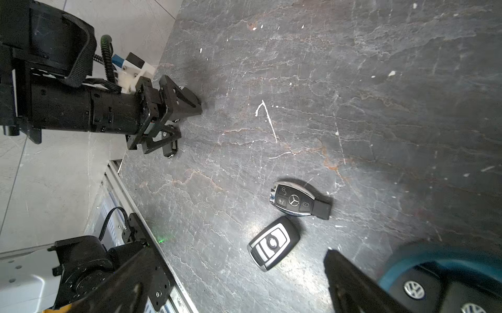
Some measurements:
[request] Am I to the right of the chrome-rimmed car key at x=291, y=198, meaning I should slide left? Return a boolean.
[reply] False
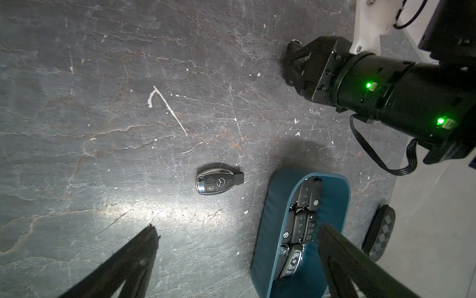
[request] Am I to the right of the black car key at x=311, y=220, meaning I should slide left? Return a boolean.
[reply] False
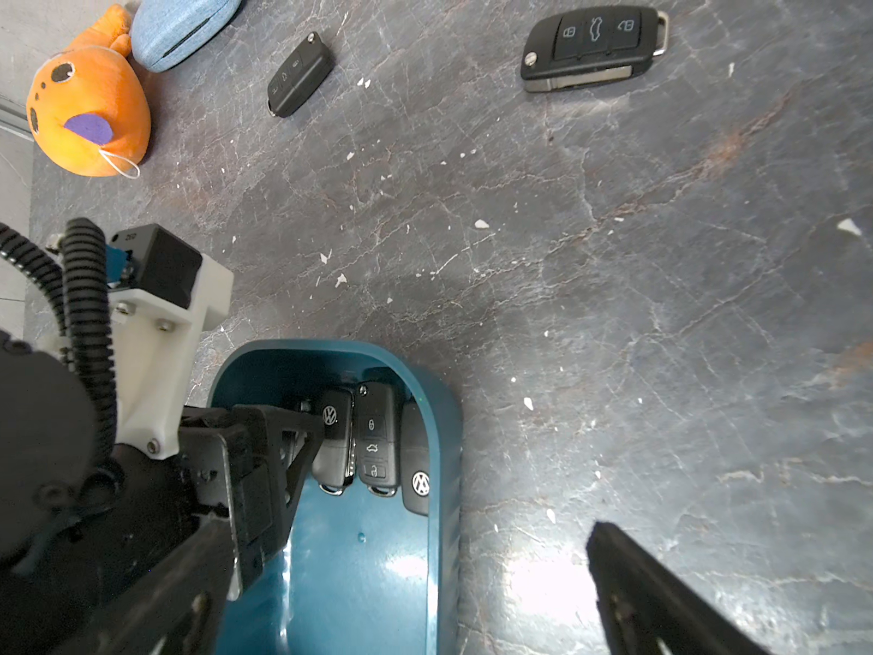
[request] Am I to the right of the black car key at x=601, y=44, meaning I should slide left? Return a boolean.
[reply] False
